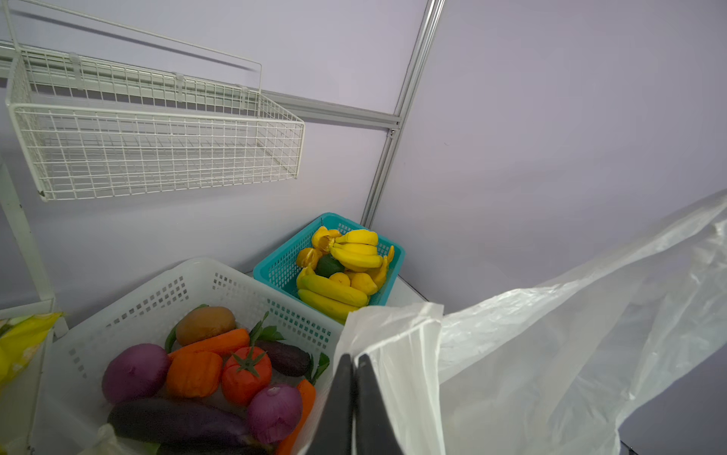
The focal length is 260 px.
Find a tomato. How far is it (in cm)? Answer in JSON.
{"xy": [243, 383], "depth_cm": 37.2}
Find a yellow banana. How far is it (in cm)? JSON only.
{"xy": [324, 286], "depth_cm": 55.3}
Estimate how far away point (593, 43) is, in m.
0.465
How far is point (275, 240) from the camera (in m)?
0.677
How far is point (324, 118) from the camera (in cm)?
55.6
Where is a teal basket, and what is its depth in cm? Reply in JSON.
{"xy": [276, 272], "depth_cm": 57.0}
